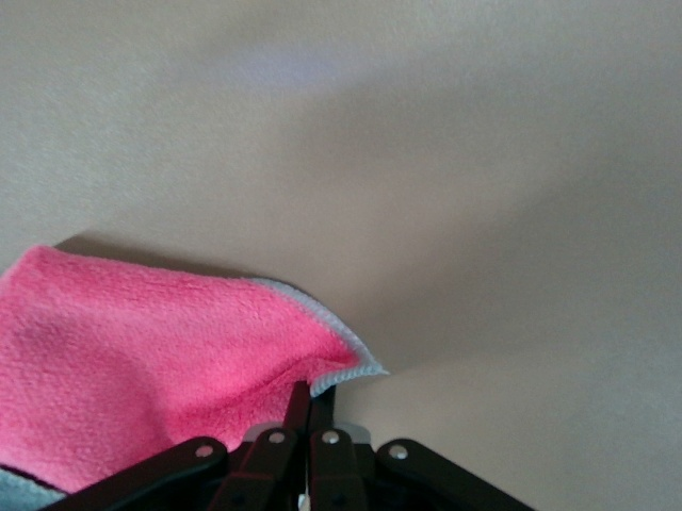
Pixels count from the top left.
Question: please estimate depth for the towel seen at [160, 352]
Give it in millimetres.
Answer: 164mm.

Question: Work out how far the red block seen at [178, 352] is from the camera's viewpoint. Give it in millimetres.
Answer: No red block in view, so I can't say.

Question: What distance separates pixel [303, 211] from the camera (millimetres)?
Answer: 165mm.

Question: Camera distance of pixel [322, 328] (millimetres)?
Answer: 169mm.

